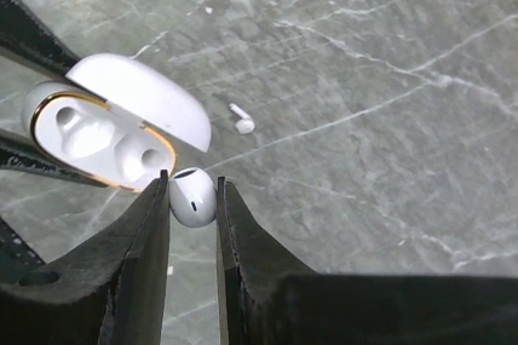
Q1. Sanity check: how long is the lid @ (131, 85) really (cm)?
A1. I'd put the lid @ (131, 85) at 5 cm.

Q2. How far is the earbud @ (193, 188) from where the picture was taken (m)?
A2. Maybe 0.14 m.

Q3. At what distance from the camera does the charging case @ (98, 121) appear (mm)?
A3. 151 mm from the camera.

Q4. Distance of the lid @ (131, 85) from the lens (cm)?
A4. I'd say 14 cm.

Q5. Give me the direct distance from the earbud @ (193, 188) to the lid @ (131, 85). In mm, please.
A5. Around 36 mm, point to point.

